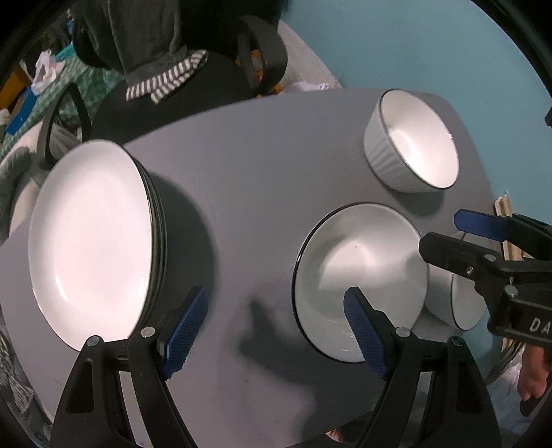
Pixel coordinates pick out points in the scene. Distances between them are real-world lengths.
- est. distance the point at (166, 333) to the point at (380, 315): 3.5 inches
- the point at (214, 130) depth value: 6.8 inches
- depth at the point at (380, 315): 3.1 inches
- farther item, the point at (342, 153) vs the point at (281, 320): The point at (342, 153)
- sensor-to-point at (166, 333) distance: 2.7 inches
